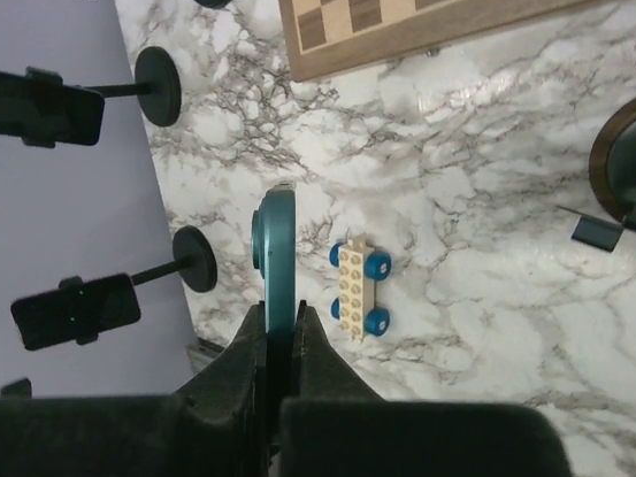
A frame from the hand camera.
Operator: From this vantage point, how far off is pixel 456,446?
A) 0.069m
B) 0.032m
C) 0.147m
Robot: B) 0.032m
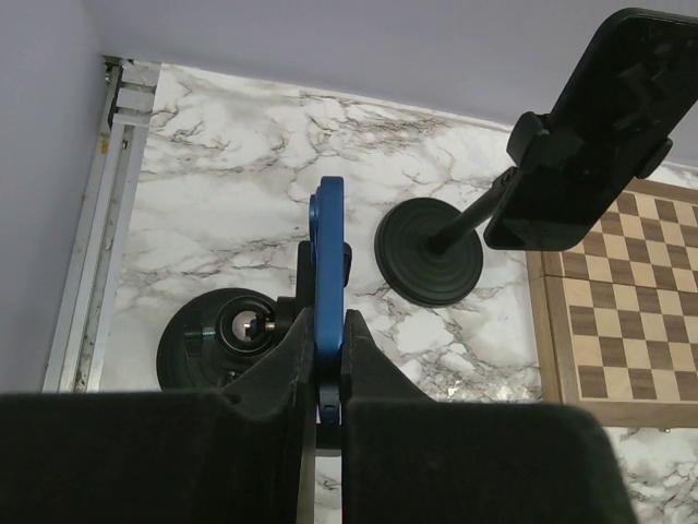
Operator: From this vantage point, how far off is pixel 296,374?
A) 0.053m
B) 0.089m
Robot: B) 0.089m
